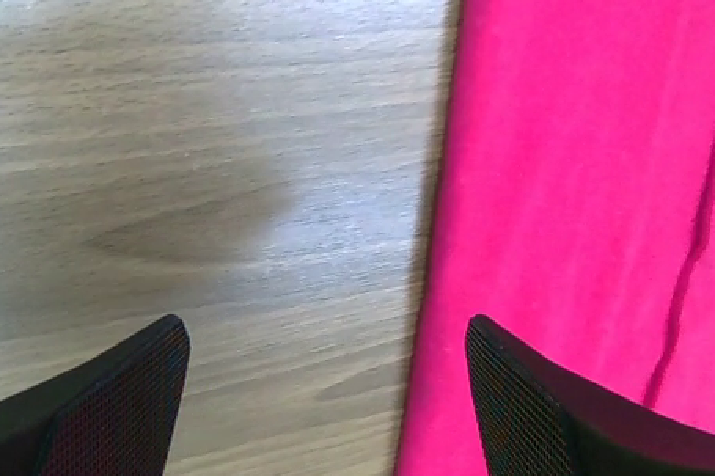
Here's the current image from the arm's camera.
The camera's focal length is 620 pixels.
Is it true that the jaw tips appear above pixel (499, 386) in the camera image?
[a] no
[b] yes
[b] yes
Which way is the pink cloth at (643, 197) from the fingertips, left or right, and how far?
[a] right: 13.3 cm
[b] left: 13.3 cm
[a] right: 13.3 cm
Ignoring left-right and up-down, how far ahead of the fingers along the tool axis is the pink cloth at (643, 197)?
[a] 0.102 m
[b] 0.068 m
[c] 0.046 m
[a] 0.102 m
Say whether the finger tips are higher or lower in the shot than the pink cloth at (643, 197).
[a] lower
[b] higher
[a] lower
